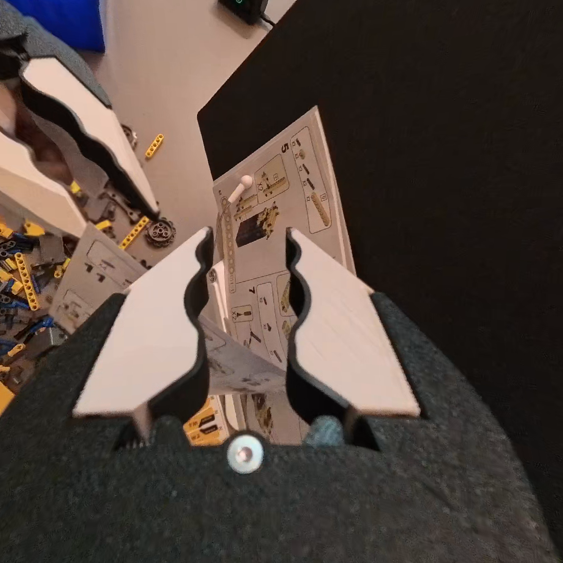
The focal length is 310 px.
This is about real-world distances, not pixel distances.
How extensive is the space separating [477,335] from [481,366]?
0.014 m

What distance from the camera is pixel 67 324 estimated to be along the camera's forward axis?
18.0 cm

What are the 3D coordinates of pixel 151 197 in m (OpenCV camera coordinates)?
(-0.067, -0.043, 0.147)

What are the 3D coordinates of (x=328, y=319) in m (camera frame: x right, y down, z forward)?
(0.012, 0.010, 0.088)

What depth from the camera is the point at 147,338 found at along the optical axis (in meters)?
0.077

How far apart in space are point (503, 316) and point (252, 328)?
0.164 m

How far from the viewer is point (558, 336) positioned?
12.8cm

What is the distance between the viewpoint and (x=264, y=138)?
0.232m

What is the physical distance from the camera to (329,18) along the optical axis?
184 mm

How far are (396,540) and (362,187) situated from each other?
16.2 centimetres

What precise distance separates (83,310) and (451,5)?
233 millimetres

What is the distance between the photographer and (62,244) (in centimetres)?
34.0

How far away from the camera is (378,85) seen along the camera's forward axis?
0.547 feet

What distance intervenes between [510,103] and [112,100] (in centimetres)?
45.2

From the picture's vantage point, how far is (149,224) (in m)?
0.379

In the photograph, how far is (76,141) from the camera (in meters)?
0.143

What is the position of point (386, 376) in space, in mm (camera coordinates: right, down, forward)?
(23, 21, 74)
